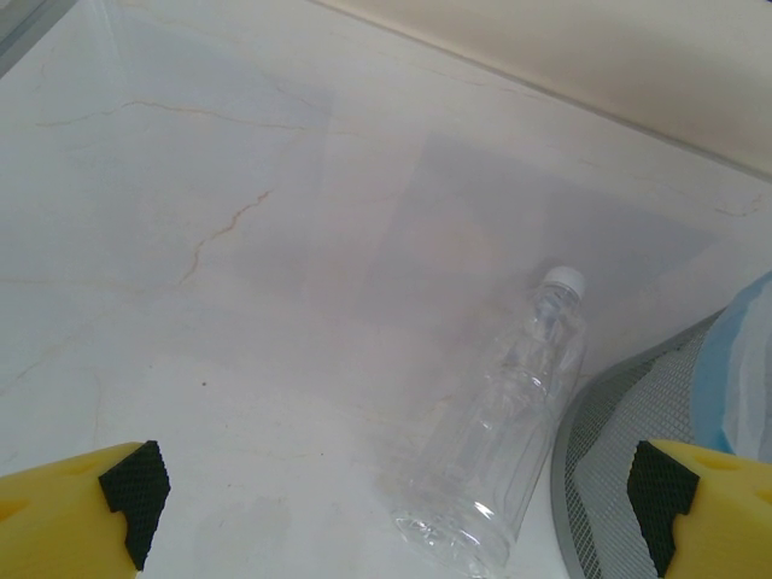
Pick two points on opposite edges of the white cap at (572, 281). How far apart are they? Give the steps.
Physical size ≈ 2.6 cm
Opposite edges: (550, 271), (585, 287)
Apparent size = sqrt((585 - 550)^2 + (287 - 271)^2) = 38 px
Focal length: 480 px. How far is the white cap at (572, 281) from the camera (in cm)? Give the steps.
Depth = focal length * physical size / apparent size = 480 * 2.6 / 38 = 32.8 cm
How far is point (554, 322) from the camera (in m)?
0.301
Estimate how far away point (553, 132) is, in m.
0.446
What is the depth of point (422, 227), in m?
0.364
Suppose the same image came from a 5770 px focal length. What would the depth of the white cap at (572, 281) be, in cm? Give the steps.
Depth = focal length * physical size / apparent size = 5770 * 2.6 / 38 = 394.8 cm
